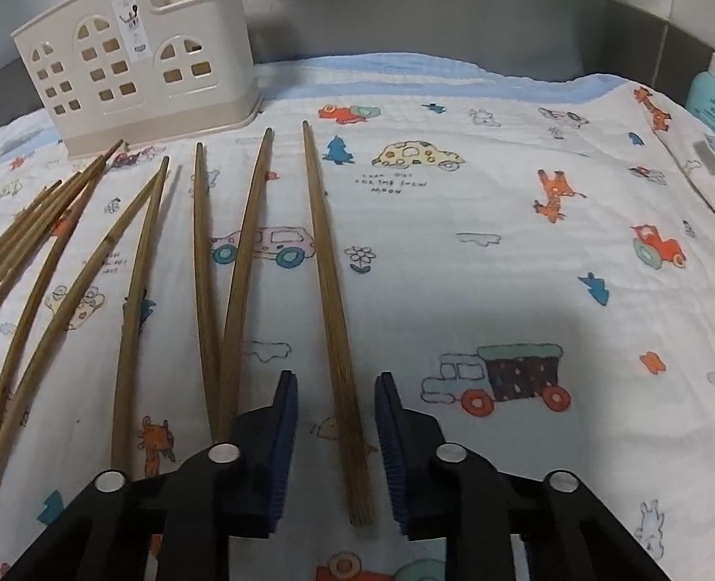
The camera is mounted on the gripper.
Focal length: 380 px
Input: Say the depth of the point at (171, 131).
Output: 0.249 m.
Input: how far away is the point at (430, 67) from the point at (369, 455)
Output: 0.336 m.
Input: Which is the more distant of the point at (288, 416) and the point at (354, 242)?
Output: The point at (354, 242).
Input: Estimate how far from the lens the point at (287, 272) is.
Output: 0.165 m.
